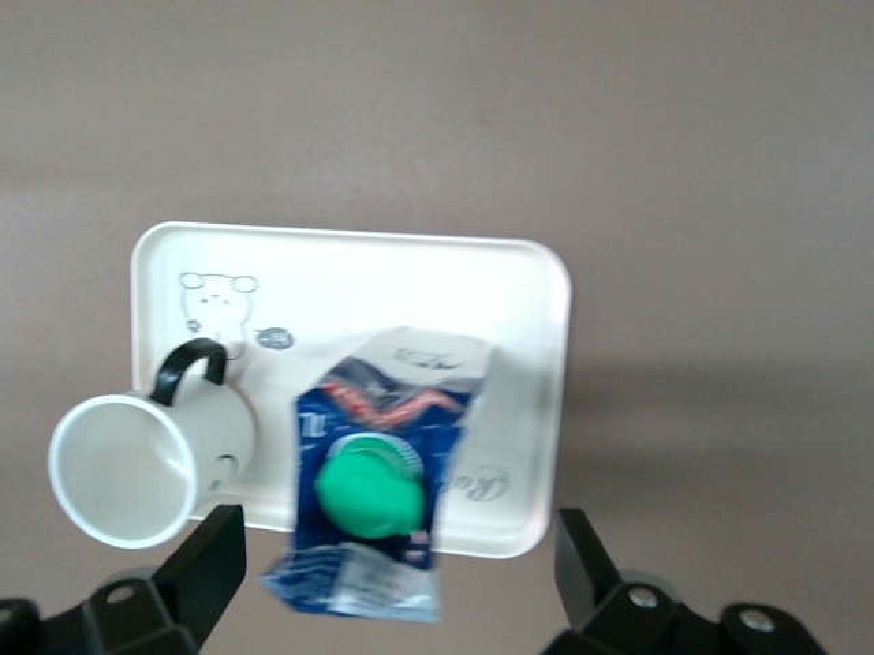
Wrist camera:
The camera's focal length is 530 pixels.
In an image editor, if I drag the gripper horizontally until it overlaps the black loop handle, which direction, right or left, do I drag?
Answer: Left.
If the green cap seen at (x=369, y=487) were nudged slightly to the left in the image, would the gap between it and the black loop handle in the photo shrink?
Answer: Yes.
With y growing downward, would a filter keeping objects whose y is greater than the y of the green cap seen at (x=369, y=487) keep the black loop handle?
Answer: No.
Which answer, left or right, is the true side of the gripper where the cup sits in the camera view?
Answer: Left.
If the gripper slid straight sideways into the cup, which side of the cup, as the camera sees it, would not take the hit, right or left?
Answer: Left.
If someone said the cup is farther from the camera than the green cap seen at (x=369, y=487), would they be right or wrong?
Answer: Right.
